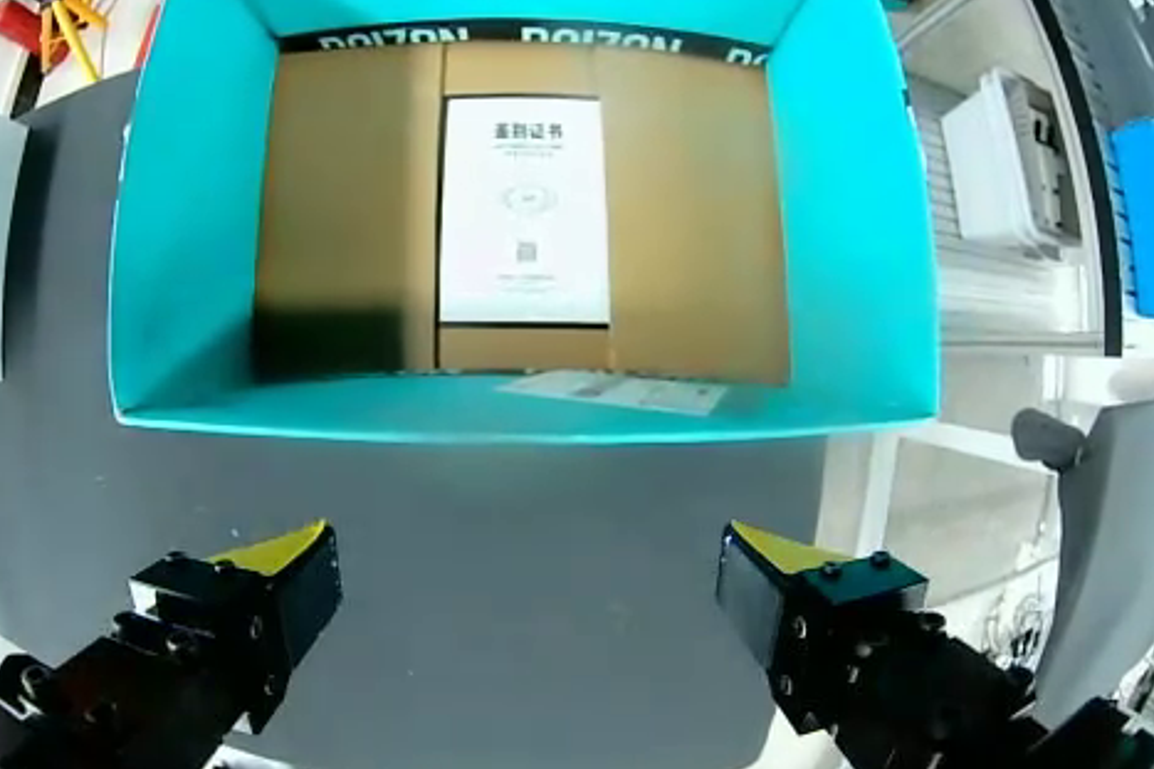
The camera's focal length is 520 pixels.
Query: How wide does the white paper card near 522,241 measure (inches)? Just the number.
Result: 4.5
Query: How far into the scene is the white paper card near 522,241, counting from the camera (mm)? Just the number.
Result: 345
